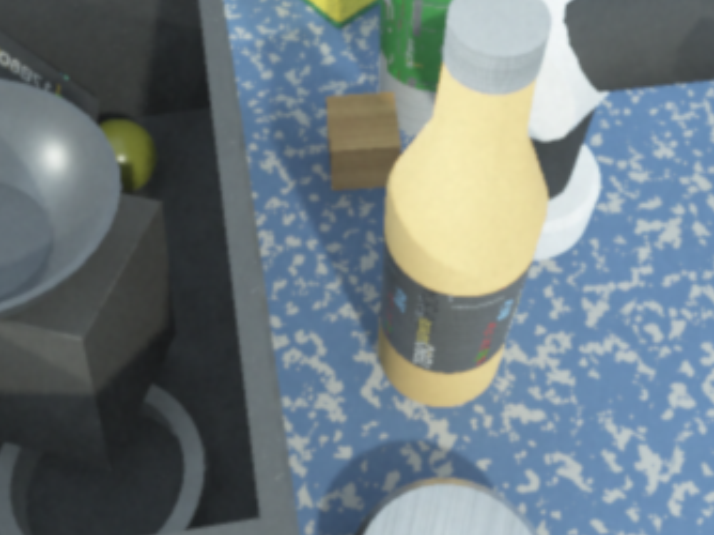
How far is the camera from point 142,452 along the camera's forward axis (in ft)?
1.441

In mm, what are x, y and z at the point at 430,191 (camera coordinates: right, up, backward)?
(25, 26, -320)

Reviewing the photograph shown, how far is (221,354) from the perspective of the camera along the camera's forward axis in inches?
18.25

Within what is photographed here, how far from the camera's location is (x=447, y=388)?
0.434 m

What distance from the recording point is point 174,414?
423 millimetres

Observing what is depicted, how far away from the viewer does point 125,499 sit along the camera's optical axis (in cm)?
42.9

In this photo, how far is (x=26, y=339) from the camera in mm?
342

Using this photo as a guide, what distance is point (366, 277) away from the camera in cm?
48.9

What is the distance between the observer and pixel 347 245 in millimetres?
498

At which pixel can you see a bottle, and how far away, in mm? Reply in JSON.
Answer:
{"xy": [467, 204], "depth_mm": 316}
